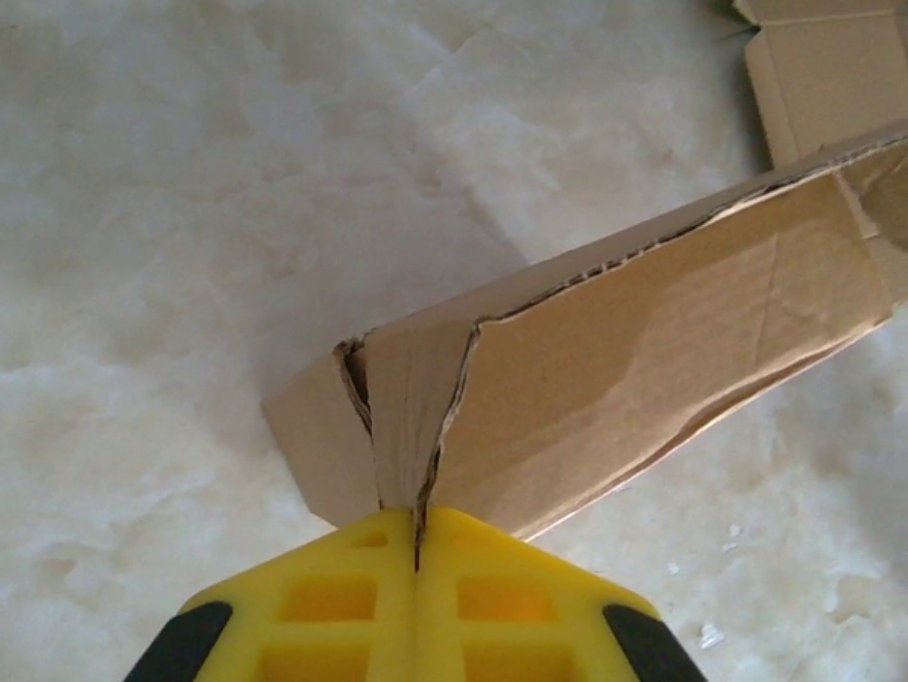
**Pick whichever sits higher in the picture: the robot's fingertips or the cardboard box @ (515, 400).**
The cardboard box @ (515, 400)

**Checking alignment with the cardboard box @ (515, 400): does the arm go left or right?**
Right

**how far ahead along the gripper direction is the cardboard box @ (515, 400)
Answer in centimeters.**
3.3 cm

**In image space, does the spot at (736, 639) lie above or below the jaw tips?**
Below

